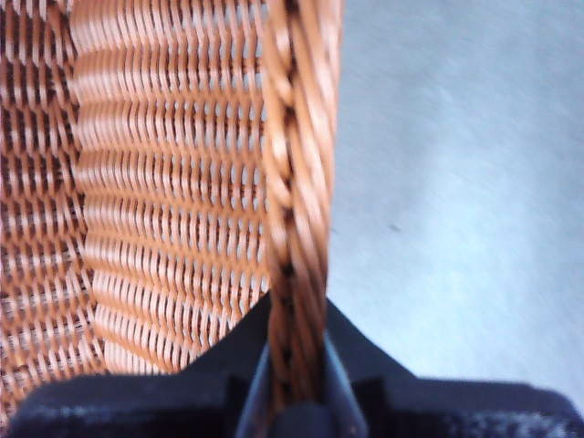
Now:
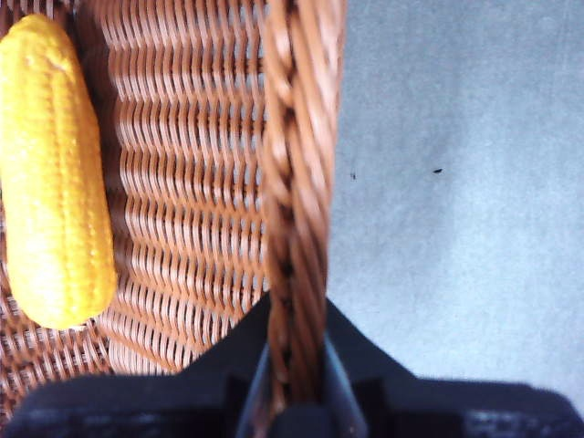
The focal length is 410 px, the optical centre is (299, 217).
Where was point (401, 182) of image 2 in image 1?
[367, 235]
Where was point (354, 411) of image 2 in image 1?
on the gripper
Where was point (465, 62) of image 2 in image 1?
[409, 154]
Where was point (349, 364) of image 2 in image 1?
on the gripper
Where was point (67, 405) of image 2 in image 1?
on the gripper
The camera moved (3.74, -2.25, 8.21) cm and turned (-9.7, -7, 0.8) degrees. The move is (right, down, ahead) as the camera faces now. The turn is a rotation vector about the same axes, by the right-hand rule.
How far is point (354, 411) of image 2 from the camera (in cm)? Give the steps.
Match in image 1: it moves with the camera, so can't triangulate
Estimated depth ≈ 6.5 cm
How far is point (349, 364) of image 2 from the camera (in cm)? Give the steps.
Match in image 1: it moves with the camera, so can't triangulate
Estimated depth ≈ 8.4 cm
